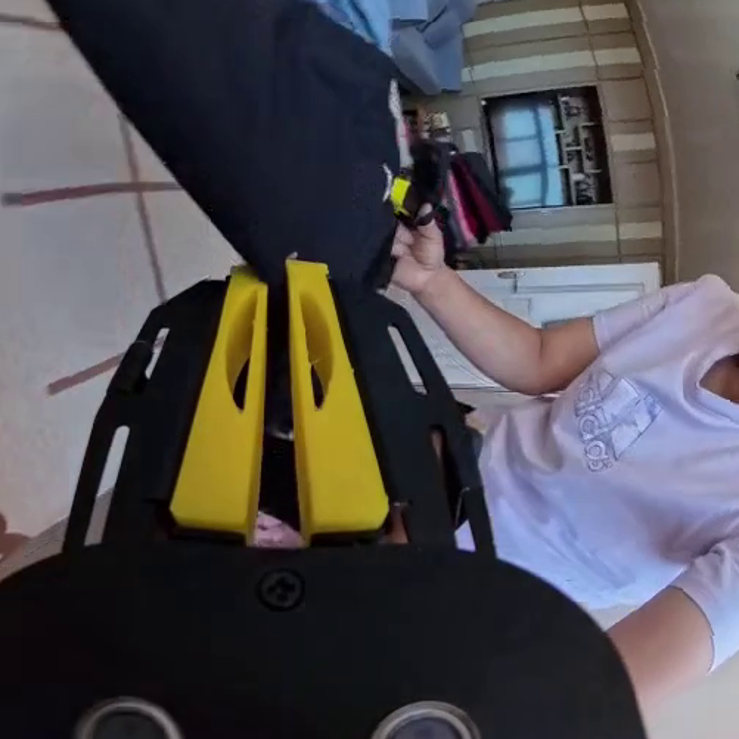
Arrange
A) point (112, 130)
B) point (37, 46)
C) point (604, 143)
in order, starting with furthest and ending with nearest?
1. point (604, 143)
2. point (112, 130)
3. point (37, 46)

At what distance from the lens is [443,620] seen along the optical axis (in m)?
0.06

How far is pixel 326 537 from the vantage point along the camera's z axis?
6.9 centimetres

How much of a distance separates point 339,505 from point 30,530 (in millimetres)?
392

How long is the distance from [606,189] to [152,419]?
456.0cm

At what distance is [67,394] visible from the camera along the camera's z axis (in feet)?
1.06

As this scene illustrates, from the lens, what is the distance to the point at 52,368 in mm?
303

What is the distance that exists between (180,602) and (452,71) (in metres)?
4.29

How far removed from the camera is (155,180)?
396 millimetres

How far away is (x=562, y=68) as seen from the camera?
325.7cm

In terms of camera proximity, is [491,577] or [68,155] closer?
[491,577]

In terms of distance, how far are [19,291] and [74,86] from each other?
0.725 feet

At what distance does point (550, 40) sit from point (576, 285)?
2714 millimetres

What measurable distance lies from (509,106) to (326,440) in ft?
15.05

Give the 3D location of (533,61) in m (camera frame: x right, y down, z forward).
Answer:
(1.872, -2.911, 3.311)

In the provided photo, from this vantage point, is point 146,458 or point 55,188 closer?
point 146,458

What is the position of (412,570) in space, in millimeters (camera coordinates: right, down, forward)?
(7, 30, 59)

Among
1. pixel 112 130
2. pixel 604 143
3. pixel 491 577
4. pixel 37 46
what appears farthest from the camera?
pixel 604 143

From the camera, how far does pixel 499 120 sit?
3.64 metres

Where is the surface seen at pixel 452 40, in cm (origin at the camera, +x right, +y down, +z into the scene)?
(95.6, -291.0, 302.1)

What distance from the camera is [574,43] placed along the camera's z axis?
3120 millimetres

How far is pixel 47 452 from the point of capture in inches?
12.00

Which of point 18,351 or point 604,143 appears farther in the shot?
point 604,143
